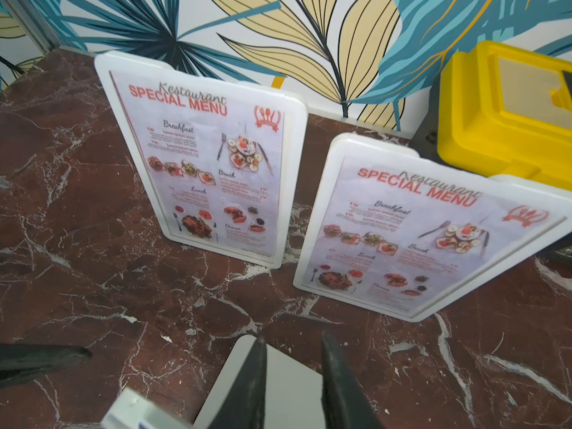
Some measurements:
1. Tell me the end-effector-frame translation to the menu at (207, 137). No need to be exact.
left 3 inches / up 2 inches / forward 6 inches
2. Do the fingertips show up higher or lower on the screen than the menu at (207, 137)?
lower
